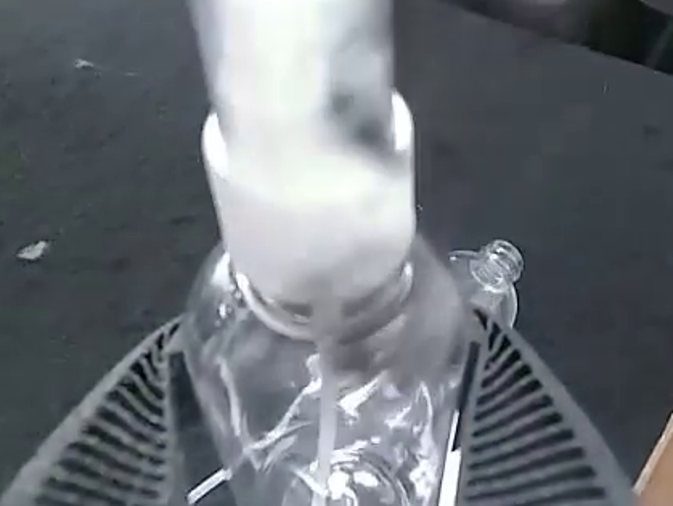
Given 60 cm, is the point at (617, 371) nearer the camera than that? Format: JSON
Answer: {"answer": true}
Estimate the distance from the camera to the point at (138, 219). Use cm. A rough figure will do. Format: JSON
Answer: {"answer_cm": 33}
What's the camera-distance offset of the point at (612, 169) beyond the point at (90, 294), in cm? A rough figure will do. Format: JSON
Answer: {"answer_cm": 5}
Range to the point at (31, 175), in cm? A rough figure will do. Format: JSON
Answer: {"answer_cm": 36}
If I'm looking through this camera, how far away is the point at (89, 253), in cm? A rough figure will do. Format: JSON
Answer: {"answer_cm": 32}
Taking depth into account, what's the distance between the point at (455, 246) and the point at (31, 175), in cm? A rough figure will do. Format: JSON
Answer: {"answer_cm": 21}
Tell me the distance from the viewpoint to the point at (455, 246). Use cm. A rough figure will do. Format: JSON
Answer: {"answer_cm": 33}
